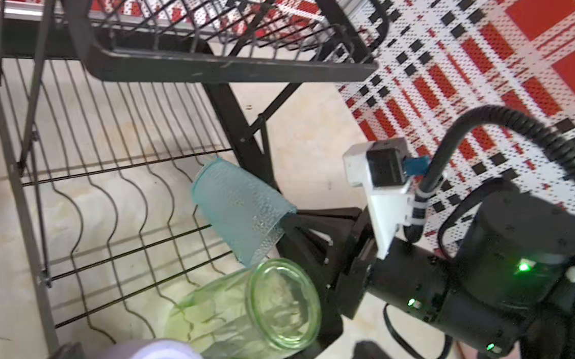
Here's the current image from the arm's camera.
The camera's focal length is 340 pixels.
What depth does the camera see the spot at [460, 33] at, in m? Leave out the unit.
0.719
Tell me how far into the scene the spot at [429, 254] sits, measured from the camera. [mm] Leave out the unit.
330
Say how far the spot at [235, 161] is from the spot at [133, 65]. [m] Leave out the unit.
0.339
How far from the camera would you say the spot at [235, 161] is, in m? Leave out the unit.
0.490
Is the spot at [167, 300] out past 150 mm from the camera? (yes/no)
Yes
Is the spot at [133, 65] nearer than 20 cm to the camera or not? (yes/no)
Yes
